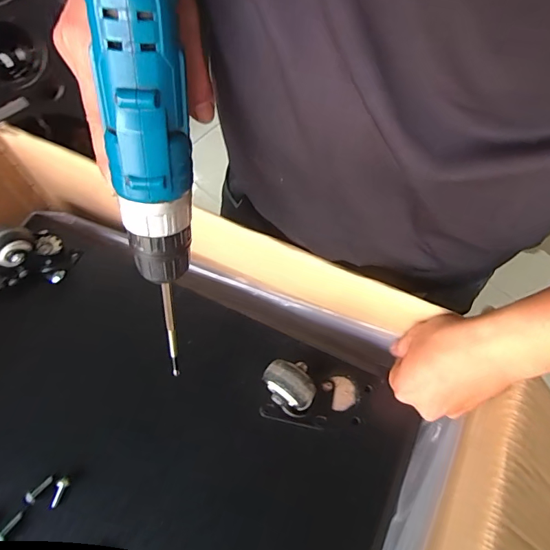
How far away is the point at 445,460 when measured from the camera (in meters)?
0.39

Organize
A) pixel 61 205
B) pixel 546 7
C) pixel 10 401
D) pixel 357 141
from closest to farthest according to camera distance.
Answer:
pixel 546 7 < pixel 357 141 < pixel 10 401 < pixel 61 205

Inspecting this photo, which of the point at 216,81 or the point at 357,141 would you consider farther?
the point at 216,81

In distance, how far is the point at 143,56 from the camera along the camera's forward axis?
0.19 metres

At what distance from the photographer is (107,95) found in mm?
209

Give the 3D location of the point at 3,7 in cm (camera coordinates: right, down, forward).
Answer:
(-62.1, -61.2, 93.1)

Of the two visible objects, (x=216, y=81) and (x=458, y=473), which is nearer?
(x=216, y=81)

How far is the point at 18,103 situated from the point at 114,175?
108.8 centimetres

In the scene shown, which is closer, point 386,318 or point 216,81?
point 216,81

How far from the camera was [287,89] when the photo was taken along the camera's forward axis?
22.3 centimetres

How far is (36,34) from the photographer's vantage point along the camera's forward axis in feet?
3.35

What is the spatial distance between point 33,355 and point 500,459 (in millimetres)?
475

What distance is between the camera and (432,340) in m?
0.34

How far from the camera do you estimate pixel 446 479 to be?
374mm

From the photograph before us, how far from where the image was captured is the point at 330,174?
255mm

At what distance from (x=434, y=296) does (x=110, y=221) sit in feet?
1.54

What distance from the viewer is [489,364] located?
313 millimetres

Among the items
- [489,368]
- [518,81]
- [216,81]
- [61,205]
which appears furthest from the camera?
[61,205]

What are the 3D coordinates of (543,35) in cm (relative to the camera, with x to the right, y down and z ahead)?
(9.9, -8.8, 15.0)

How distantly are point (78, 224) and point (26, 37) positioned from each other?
81.2cm

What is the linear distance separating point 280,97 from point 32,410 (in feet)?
1.36

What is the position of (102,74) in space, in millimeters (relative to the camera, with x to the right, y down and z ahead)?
(-86, -101, 204)

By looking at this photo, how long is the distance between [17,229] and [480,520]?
19.65 inches
